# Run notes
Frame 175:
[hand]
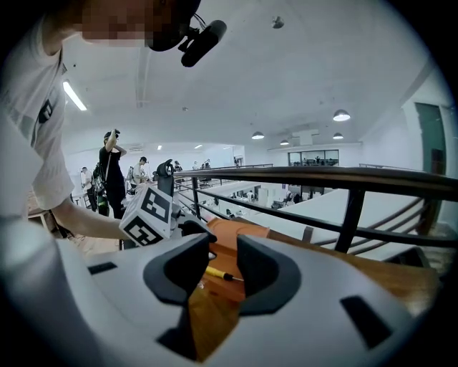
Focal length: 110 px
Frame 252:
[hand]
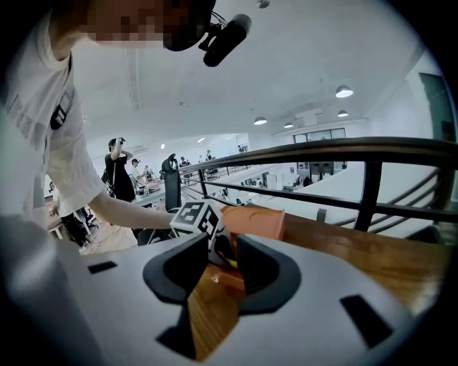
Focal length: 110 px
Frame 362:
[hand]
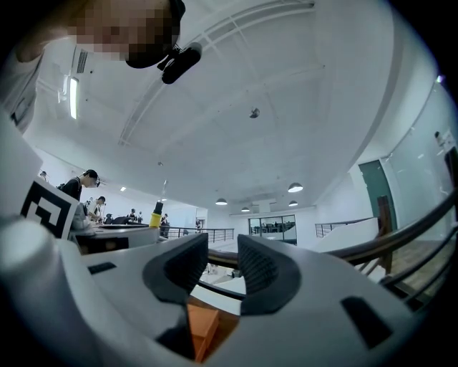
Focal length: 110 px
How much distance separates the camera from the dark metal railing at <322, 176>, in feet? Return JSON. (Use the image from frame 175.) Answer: {"result_ft": 1.0}
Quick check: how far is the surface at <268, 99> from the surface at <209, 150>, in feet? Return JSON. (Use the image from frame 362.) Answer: {"result_ft": 6.9}
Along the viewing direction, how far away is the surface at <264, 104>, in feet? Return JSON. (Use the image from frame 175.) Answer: {"result_ft": 10.1}
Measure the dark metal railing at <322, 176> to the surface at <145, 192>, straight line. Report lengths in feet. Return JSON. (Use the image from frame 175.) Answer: {"result_ft": 1.6}
